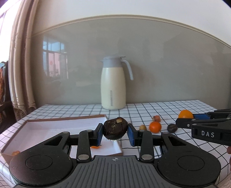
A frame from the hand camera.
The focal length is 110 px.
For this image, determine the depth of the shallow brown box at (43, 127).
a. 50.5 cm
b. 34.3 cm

b.

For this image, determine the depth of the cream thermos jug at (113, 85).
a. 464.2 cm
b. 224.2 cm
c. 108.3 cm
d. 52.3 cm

d.

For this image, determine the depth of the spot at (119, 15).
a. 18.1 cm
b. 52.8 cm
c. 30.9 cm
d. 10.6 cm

b.

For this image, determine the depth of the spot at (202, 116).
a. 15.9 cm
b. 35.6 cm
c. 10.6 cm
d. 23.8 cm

a.

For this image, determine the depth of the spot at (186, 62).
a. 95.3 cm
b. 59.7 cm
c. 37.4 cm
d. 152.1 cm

b.

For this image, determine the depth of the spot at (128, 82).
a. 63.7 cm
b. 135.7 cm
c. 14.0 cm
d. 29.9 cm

a.

